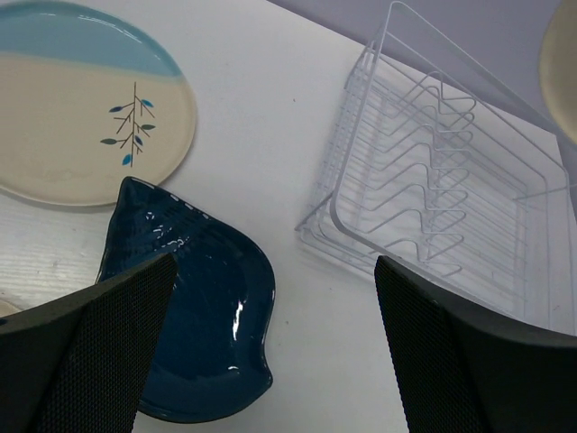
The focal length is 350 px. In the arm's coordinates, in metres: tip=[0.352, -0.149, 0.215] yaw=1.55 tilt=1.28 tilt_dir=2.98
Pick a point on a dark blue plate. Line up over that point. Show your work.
Dark blue plate: at (194, 316)
Going straight down, the gripper lands at: (189, 306)
Offset right in the image: about 0.005 m
Offset up in the image: about -0.008 m
Image right, in the arm's axes = (cos(yaw), sin(yaw)) = (cos(1.55), sin(1.55)) = (0.021, 1.000)
Image up, in the arm's axes = (-sin(yaw), cos(yaw)) = (-1.000, 0.021)
Move = offset right * image right + offset up * image up = 0.005 * (0.021, 1.000) + (-0.008) * (-1.000, 0.021) = (0.008, 0.005) m
New position = tip + move = (0.352, -0.149) + (0.008, 0.005) = (0.360, -0.144) m
Length of the move = sqrt(0.008^2 + 0.005^2) = 0.009 m
Lined up before moving (within 0.02 m)? 0.009 < 0.02, so yes
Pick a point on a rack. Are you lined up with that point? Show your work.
Rack: at (442, 207)
Going straight down, the gripper lands at: (189, 306)
Offset right in the image: about 0.340 m
Offset up in the image: about 0.160 m
Image right, in the arm's axes = (cos(yaw), sin(yaw)) = (cos(1.55), sin(1.55)) = (0.021, 1.000)
Image up, in the arm's axes = (-sin(yaw), cos(yaw)) = (-1.000, 0.021)
Move = offset right * image right + offset up * image up = 0.340 * (0.021, 1.000) + 0.160 * (-1.000, 0.021) = (-0.153, 0.343) m
New position = tip + move = (0.352, -0.149) + (-0.153, 0.343) = (0.199, 0.194) m
Length of the move = sqrt((-0.153)^2 + 0.343^2) = 0.376 m
Lined up (within 0.02 m)? 0.376 >= 0.02, so no
